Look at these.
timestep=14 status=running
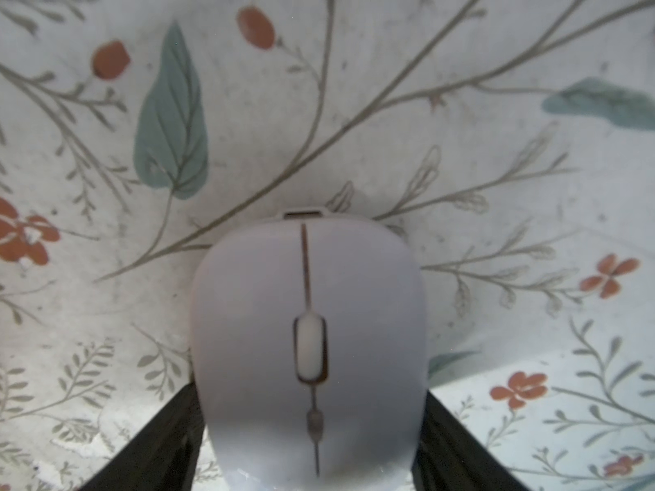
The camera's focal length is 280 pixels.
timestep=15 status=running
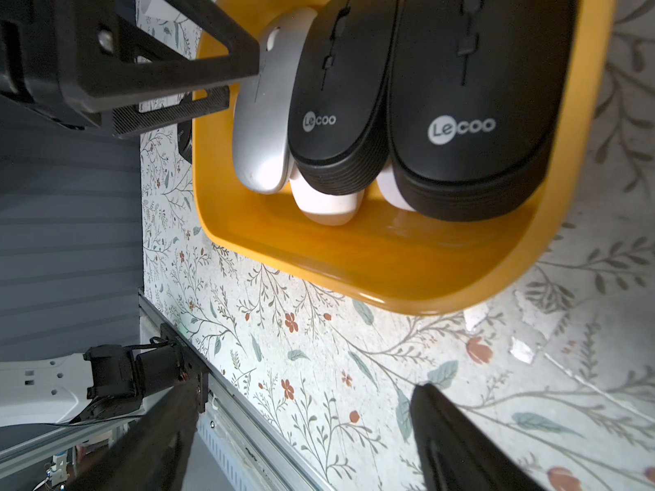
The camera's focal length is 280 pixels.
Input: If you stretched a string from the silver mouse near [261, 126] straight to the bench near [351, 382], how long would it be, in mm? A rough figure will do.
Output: about 184 mm
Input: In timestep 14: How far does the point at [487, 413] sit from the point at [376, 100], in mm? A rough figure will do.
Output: about 115 mm
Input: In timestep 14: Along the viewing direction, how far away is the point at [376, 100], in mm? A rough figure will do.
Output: about 63 mm
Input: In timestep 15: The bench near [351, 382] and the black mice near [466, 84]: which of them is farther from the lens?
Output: the bench
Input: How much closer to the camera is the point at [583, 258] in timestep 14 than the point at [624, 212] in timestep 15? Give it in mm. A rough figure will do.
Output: 30 mm
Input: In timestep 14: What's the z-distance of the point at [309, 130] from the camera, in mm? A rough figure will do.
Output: about 64 mm
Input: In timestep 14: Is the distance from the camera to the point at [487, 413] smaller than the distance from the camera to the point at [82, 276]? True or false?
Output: false
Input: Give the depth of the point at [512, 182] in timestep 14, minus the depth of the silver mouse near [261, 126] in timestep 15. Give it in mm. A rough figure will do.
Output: -95 mm
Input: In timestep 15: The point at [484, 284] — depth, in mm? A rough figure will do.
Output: about 89 mm
